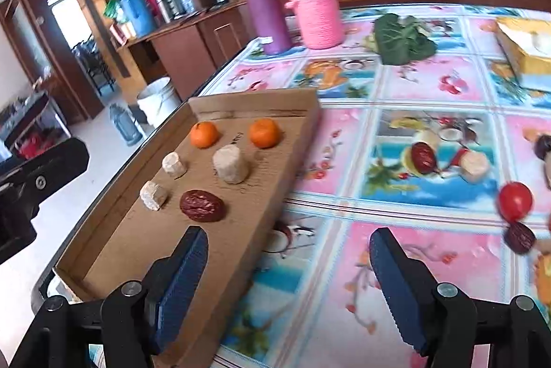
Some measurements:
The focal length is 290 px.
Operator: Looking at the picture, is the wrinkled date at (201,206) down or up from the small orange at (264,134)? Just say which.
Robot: down
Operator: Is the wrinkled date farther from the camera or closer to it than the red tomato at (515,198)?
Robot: farther
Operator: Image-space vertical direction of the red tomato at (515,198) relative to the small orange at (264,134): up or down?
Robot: down
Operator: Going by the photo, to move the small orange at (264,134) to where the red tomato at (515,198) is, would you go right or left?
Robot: right
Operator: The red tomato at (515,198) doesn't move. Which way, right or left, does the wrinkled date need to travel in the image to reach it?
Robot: right
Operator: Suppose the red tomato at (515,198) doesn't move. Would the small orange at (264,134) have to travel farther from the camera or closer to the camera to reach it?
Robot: closer
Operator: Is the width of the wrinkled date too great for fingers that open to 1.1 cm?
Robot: Yes
